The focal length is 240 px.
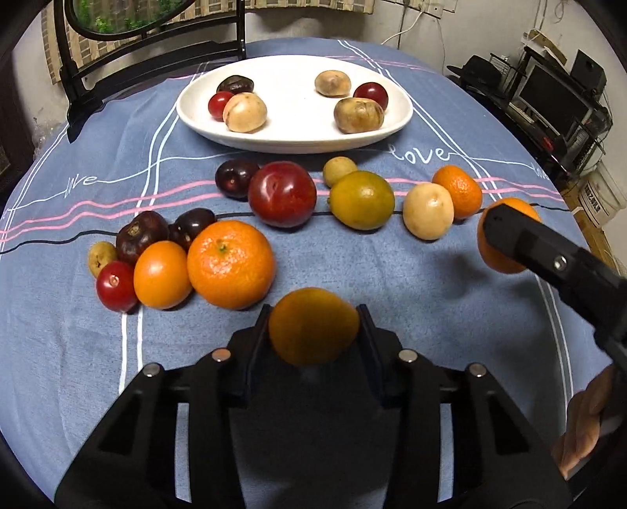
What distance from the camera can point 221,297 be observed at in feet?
0.348

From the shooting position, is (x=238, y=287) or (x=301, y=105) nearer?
(x=238, y=287)

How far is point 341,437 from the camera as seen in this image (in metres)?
0.093

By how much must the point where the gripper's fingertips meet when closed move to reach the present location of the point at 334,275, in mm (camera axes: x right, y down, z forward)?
(13, -19, 10)

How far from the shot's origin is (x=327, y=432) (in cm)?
9.4

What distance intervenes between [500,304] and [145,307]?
0.793ft

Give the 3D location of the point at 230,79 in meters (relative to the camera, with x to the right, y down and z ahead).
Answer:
(-0.097, -0.198, 0.219)

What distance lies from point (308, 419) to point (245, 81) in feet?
1.029

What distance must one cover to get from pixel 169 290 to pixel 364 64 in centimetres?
42.7

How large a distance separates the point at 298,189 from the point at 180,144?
150mm

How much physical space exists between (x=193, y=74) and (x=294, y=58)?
19.7 centimetres

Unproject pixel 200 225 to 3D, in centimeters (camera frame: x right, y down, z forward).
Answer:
(-6.4, -1.3, 12.7)

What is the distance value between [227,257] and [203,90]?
0.799 ft

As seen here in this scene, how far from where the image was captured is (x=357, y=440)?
0.300 ft

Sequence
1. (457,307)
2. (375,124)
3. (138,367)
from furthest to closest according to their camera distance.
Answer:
1. (375,124)
2. (457,307)
3. (138,367)

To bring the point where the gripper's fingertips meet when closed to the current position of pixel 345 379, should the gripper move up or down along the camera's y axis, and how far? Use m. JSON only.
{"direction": "down", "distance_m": 0.032}

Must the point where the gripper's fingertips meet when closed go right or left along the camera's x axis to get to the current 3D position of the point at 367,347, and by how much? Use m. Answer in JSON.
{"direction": "right", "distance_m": 0.021}

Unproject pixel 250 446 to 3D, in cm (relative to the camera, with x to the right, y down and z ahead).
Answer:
(-3.1, 9.9, 8.7)

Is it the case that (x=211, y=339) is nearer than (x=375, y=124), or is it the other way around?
(x=211, y=339)

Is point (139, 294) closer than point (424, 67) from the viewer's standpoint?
Yes

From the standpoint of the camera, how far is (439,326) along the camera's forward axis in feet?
0.415

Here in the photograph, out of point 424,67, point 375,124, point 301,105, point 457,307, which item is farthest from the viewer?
point 424,67

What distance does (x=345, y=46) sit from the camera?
1.246ft

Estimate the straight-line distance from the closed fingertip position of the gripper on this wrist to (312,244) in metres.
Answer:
0.043

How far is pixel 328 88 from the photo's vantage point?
0.781 feet

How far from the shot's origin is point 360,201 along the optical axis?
0.138m

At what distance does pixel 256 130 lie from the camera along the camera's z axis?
0.201 m
